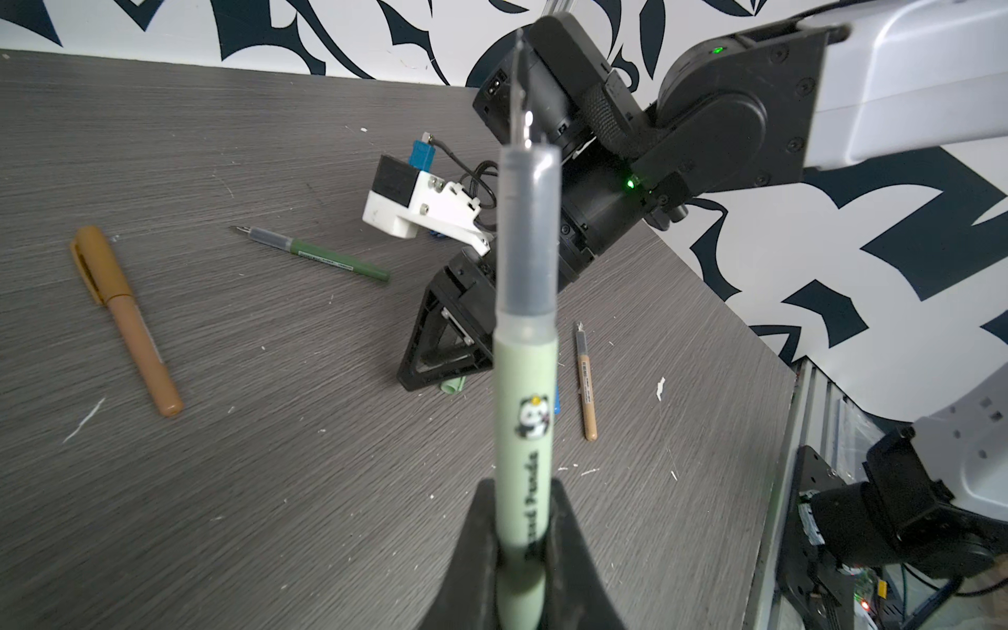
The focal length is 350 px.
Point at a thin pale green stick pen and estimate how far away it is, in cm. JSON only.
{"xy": [529, 163], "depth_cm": 5.3}
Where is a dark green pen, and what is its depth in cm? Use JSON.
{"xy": [295, 245], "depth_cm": 29.2}
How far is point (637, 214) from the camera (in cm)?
21.6
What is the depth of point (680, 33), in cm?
57.4
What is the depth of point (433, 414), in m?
0.271
